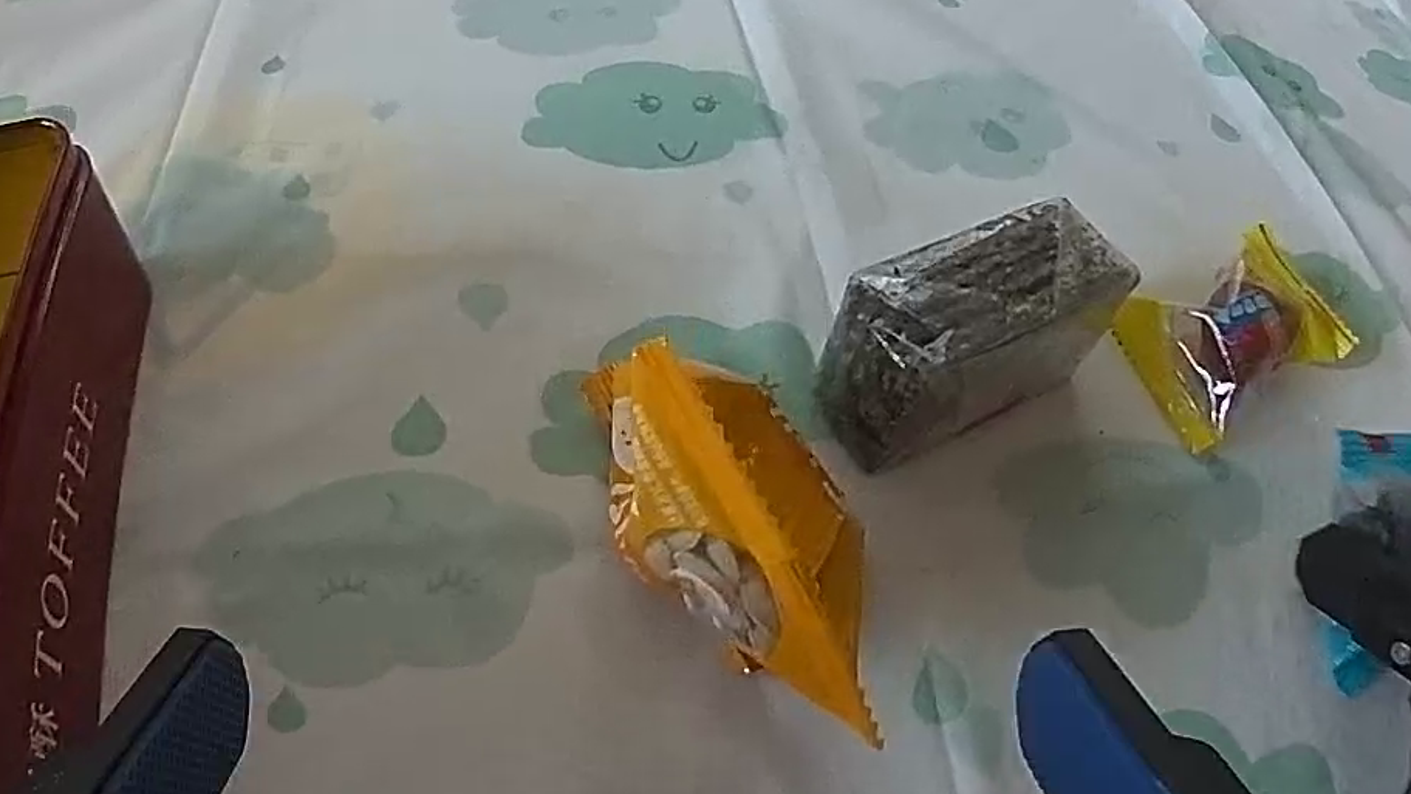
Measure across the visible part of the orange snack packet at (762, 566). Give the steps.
True size ≈ 6.3 cm
Endpoints: (611, 364), (872, 712)
Size in pixels = √((872 − 611)² + (712 − 364)²) = 435 px
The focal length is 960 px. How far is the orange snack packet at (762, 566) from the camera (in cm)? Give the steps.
Distance from the camera = focal length × true size ÷ size in pixels = 960 × 6.3 ÷ 435 = 13.9 cm
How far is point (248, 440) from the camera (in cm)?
18.9
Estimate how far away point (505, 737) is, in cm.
15.6
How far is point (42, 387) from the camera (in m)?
0.150
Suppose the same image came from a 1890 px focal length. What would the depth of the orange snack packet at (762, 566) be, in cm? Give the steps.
Distance from the camera = focal length × true size ÷ size in pixels = 1890 × 6.3 ÷ 435 = 27.4 cm
